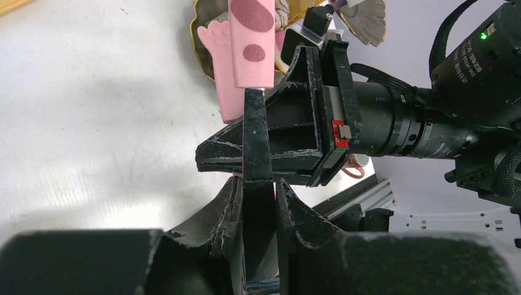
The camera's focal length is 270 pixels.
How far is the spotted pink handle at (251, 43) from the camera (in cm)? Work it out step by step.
Actual size ≈ 2.4 cm
Endpoints: (231, 43), (274, 43)
Apparent size = 274 − 231 = 43 px
Distance from the camera = focal length × actual size ÷ apparent size = 270 × 2.4 ÷ 43 = 15.1 cm
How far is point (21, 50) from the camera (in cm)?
31.6
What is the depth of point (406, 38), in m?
0.72
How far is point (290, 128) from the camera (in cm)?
18.3
